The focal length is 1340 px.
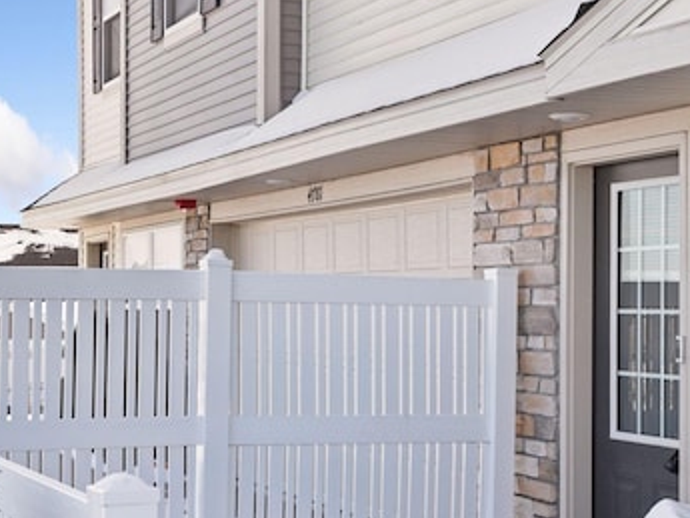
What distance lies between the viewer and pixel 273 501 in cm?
712

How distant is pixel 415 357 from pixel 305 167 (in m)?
2.27

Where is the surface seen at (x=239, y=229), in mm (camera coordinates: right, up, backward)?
(-966, 273, -12172)

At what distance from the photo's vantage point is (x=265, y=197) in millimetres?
11176

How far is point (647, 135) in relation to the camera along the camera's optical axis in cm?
690

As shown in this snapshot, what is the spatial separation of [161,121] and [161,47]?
71 centimetres

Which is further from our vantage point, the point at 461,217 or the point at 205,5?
the point at 205,5

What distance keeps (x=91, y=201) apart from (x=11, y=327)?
6.74 metres

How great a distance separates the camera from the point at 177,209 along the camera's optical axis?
1291cm

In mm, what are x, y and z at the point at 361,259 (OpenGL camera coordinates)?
(118, -1, -9966)

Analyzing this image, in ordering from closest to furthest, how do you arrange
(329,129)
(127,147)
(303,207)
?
(329,129) < (303,207) < (127,147)

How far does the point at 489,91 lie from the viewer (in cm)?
685

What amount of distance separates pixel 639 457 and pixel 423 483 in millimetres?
1193

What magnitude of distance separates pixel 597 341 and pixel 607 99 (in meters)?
1.56

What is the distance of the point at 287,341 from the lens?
7.29m

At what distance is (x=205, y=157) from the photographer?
10.7 metres

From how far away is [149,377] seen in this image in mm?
7108

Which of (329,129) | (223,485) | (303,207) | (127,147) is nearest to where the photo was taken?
(223,485)

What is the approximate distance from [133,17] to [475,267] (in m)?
6.81

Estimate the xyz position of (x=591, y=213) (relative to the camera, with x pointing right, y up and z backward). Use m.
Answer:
(1.36, 0.25, -7.49)

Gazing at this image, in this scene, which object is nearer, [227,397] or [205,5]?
[227,397]

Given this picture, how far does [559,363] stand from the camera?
7442 mm

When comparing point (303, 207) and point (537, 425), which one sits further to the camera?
point (303, 207)
